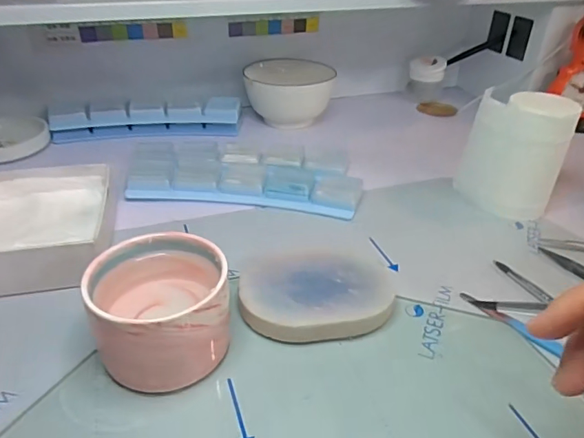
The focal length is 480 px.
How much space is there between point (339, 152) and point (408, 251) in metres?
0.181

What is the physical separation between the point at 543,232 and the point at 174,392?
1.117 feet

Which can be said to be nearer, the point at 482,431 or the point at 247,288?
the point at 482,431

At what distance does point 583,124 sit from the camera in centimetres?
64.5

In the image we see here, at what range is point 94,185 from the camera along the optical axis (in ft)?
1.457

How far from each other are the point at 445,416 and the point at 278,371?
9.9cm

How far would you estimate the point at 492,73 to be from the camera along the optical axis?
703 millimetres

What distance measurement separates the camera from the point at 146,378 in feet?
0.865

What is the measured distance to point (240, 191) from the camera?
0.464 m

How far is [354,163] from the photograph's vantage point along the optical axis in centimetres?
52.6

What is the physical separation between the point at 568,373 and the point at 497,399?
0.317ft

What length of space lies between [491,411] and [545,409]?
31mm

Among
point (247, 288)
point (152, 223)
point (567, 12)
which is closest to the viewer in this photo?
point (247, 288)

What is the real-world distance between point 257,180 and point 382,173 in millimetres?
136

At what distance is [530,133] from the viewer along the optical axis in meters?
0.403

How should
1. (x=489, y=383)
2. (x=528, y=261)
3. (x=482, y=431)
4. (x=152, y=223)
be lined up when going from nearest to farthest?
(x=482, y=431) < (x=489, y=383) < (x=528, y=261) < (x=152, y=223)

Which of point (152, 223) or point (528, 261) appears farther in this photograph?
point (152, 223)

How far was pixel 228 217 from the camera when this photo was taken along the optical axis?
44.2 centimetres

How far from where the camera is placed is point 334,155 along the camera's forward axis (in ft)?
1.761

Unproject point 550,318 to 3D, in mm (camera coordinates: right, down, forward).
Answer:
(97, 37, 178)

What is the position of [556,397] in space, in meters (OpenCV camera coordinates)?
(0.154, 0.104, 0.277)

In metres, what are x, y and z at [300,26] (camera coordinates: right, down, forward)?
(0.012, -0.266, 0.657)

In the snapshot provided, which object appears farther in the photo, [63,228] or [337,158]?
[337,158]
